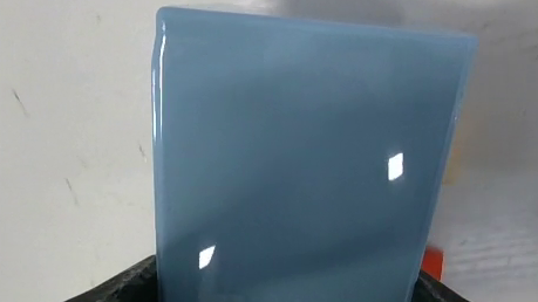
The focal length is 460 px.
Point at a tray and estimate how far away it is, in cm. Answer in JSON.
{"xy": [301, 169], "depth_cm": 11.0}
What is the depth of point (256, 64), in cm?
10.0
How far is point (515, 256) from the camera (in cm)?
18.9
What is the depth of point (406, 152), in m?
0.107
